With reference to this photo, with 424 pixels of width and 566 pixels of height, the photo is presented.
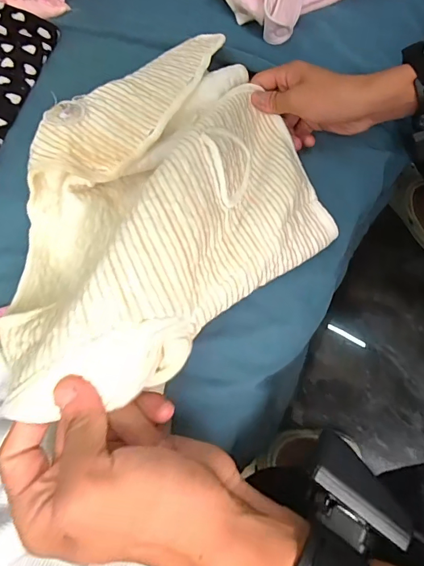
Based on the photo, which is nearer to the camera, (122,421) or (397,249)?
(122,421)

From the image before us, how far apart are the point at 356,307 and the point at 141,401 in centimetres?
61.9

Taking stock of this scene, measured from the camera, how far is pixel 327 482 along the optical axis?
0.27 meters

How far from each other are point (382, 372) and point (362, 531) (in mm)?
564

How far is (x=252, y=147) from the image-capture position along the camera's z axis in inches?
14.02

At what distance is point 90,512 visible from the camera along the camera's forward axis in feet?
0.73

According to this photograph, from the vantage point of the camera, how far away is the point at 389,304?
0.80 metres

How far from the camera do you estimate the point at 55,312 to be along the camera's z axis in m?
0.31

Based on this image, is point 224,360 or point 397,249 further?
point 397,249

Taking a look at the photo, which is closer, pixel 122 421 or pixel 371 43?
pixel 122 421

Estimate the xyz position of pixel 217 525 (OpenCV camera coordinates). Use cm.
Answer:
(1.0, 10.9, 23.6)

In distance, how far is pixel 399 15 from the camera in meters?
0.40

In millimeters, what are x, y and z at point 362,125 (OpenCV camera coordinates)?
(148, -154, 342)

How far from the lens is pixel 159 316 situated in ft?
0.87

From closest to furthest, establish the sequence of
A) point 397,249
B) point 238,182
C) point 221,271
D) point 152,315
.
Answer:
point 152,315
point 221,271
point 238,182
point 397,249

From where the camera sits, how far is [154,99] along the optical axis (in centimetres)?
37.2

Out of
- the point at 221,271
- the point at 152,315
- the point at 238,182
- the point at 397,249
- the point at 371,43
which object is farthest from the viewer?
the point at 397,249

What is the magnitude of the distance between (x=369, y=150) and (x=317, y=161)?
0.195 ft

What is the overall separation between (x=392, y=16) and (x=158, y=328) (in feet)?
1.50

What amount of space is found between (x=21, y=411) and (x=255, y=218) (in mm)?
179

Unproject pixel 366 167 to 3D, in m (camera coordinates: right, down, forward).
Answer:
(0.162, -0.121, 0.372)

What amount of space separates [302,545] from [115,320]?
0.511ft

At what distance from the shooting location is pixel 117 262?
277mm
